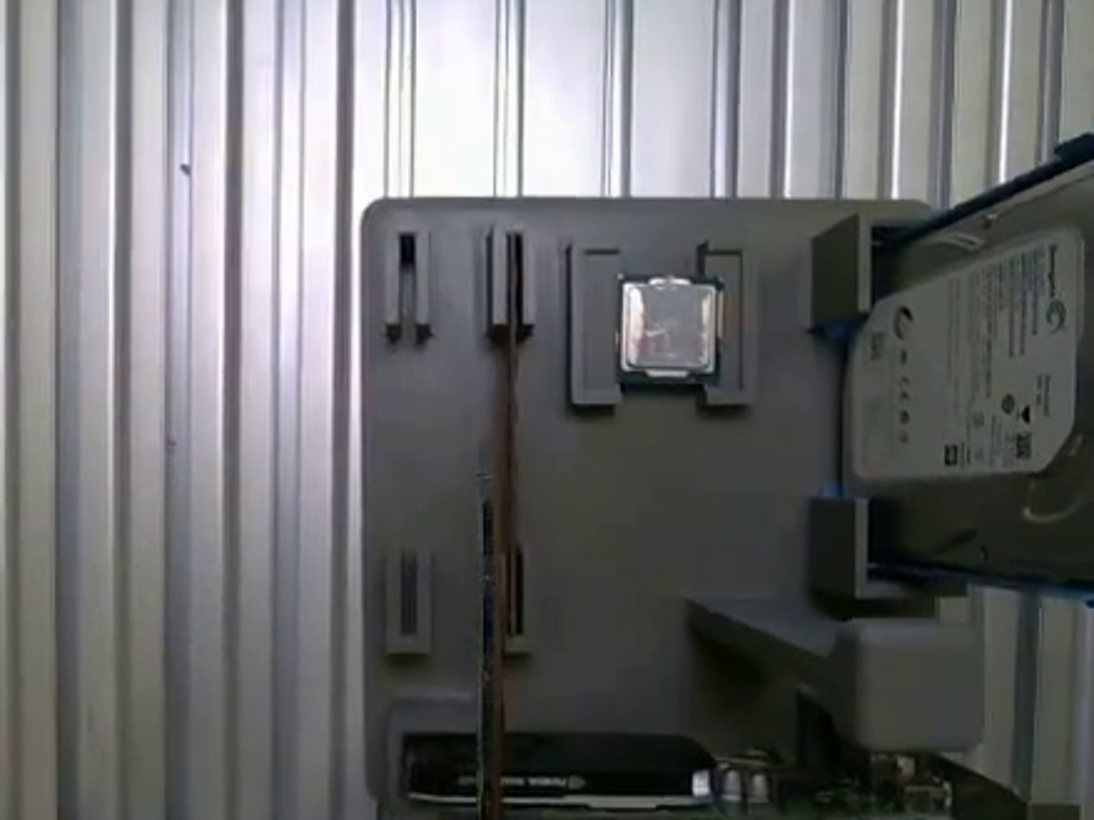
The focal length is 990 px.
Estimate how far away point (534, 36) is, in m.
0.349
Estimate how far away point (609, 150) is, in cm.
35.1
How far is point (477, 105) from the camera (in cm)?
35.0
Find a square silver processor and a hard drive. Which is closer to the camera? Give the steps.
Square silver processor: pixel (669, 315), depth ≈ 33.3 cm
Hard drive: pixel (1027, 417), depth ≈ 24.5 cm
Compare the depths: 24.5 < 33.3
Closer: hard drive
